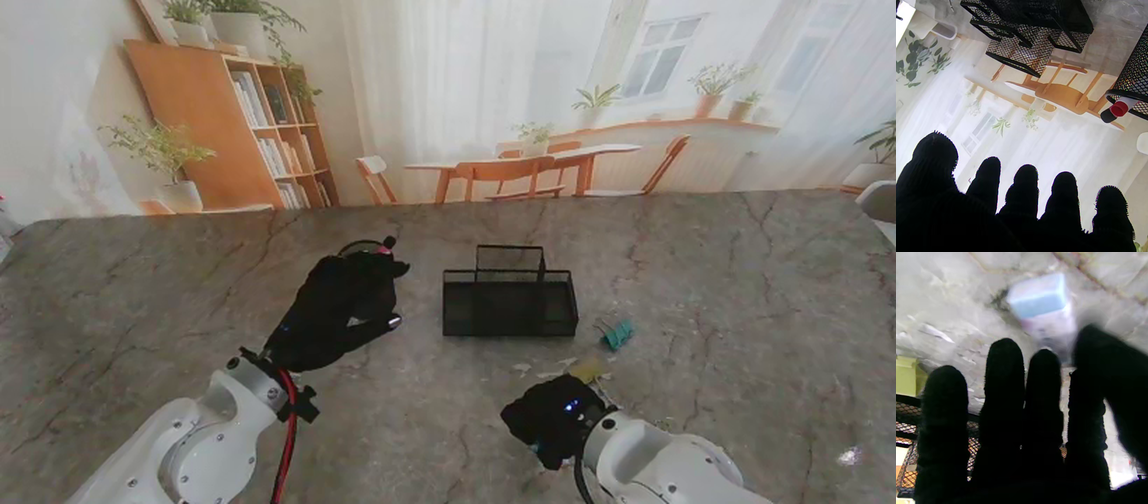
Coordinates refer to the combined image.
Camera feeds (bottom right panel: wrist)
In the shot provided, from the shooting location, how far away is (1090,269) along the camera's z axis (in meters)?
0.07

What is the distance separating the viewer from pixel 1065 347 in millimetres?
104

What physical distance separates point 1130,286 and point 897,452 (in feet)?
1.75

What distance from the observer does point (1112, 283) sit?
0.07 meters

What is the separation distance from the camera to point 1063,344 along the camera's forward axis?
102mm

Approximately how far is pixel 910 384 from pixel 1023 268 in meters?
0.11

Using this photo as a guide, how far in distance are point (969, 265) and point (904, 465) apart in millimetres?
262

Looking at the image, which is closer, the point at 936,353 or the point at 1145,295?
the point at 1145,295

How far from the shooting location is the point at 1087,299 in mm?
76

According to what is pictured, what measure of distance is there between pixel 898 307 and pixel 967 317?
33mm

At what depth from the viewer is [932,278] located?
0.08 m

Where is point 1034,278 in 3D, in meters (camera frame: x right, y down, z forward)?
(0.005, -0.038, 0.072)

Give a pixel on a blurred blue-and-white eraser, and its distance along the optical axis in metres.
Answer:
(1044, 304), 0.075 metres

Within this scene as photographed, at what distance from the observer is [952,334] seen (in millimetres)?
109

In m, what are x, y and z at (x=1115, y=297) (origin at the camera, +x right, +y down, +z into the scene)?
(0.038, -0.032, 0.074)

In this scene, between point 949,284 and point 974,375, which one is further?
point 974,375

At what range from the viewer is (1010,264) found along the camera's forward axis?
2.73 inches

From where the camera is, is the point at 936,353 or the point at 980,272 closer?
the point at 980,272
